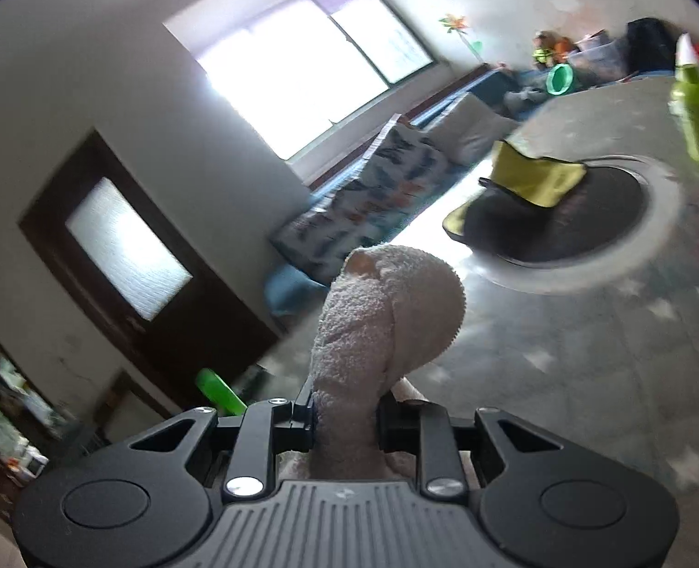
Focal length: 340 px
Query: Would you say the fluffy cloth at x=385, y=316 lies more than 0.07 meters from where the camera is? (yes/no)
Result: Yes.
Query: Who's closer to the camera, the surface at x=225, y=44 or the surface at x=116, y=337?
Result: The surface at x=116, y=337.
Query: I'm trying to figure out if the surface at x=524, y=111 or the surface at x=473, y=377 is closer to the camera. Which?
Result: The surface at x=473, y=377.
Query: distance camera the surface at x=519, y=67
A rough figure will do.
Result: 2.2 meters.
